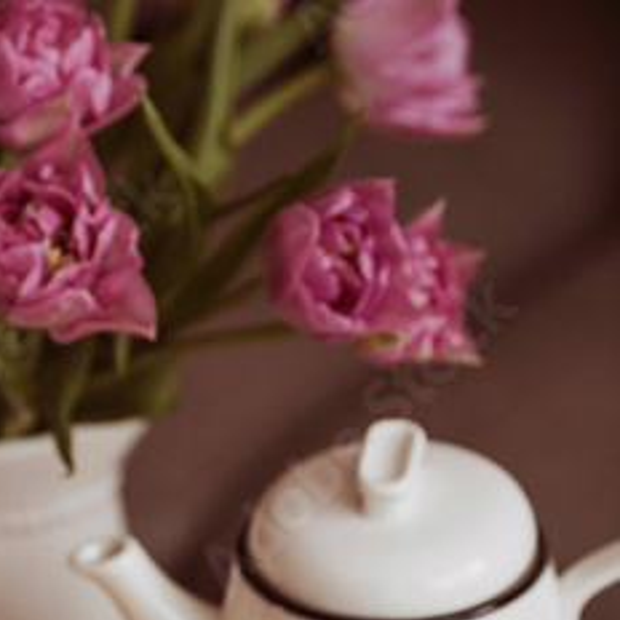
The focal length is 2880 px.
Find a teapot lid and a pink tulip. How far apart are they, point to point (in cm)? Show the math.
Teapot lid: pixel (394, 530), depth ≈ 87.9 cm
Pink tulip: pixel (49, 247), depth ≈ 88.4 cm
Difference in the image plane ≈ 13.7 cm
Depth difference = 88.4 − 87.9 = 0.5 cm
Straight-line distance = √(difference in the image plane² + depth difference²) = √(13.7² + 0.5²) = 13.7 cm
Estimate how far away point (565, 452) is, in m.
1.304
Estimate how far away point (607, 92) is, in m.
1.343
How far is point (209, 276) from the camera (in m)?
0.976
